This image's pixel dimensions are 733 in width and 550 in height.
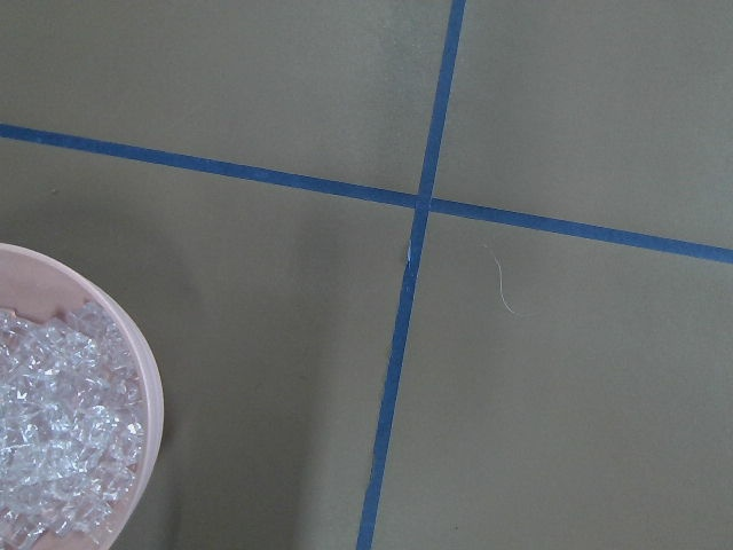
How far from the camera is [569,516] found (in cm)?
36.6

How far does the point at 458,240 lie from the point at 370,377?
118 mm

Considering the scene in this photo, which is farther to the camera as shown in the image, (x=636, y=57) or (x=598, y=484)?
(x=636, y=57)

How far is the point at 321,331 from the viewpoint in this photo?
379 millimetres

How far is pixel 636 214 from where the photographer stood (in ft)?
1.273

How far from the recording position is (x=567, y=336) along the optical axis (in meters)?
0.379

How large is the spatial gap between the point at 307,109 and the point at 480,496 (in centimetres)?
30.5

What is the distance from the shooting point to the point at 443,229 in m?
0.387

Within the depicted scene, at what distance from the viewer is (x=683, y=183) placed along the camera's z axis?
1.281 ft

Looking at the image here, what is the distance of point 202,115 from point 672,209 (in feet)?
1.165

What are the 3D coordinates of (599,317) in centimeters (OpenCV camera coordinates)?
(16.6, 3.2, 38.0)

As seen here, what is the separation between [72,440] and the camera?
325mm

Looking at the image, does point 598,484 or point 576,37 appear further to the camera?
point 576,37

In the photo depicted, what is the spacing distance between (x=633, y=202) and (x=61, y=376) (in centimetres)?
41.0

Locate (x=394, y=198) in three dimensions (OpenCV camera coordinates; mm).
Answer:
(20, -55, 389)

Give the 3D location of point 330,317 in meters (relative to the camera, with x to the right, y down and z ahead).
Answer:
(-0.027, 0.032, 0.380)

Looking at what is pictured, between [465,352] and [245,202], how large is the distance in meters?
0.193

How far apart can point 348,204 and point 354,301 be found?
0.235 feet

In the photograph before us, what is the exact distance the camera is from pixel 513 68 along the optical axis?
40.0 cm

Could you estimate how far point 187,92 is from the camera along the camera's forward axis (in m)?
0.398
